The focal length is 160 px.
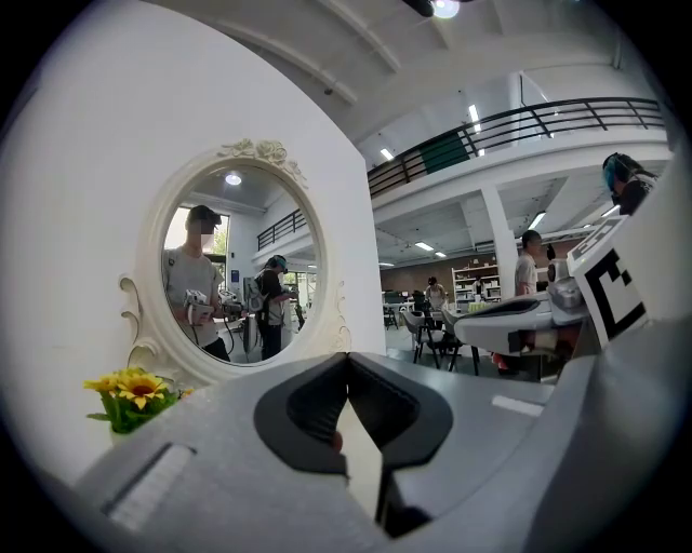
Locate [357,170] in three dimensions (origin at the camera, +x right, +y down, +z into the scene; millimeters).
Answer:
(76, -608, 861)

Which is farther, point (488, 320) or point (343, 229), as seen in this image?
point (343, 229)

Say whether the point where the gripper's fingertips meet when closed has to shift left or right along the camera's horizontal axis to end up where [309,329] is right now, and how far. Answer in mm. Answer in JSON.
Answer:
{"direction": "left", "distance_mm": 114}

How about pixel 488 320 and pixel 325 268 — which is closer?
pixel 488 320

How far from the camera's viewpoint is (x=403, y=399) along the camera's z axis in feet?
0.189

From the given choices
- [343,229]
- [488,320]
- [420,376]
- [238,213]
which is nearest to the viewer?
[420,376]

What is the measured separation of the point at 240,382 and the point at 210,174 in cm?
43.8

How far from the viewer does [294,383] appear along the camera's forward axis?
0.067 meters

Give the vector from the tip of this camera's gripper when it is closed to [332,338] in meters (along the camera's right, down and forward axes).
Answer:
(-0.047, 0.159, 0.405)

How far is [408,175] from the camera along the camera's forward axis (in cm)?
254.4

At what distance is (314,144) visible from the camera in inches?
22.42

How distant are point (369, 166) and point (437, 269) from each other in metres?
4.052

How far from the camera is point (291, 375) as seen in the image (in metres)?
0.074

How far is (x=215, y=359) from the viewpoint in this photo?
0.271 metres

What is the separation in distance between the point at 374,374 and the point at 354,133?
4.584 meters

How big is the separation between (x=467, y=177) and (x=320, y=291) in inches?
103.21

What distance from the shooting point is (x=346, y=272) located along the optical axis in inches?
24.62

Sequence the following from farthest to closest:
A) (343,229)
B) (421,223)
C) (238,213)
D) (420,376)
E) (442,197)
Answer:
(421,223) > (442,197) > (343,229) > (238,213) > (420,376)

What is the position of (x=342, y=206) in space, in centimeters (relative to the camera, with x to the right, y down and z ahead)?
(-0.9, -28.5, 66.4)

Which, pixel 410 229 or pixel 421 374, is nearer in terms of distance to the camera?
pixel 421 374

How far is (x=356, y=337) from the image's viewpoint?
62.0cm

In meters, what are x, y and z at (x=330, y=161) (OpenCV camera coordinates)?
(-0.062, -0.504, 0.646)

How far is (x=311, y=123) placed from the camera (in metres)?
0.581

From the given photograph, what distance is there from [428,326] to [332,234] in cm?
181.1

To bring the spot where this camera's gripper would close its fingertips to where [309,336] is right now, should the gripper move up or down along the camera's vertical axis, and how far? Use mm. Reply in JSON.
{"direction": "down", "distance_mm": 134}

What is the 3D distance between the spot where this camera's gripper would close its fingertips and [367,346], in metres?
0.636

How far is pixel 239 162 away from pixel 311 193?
0.809ft
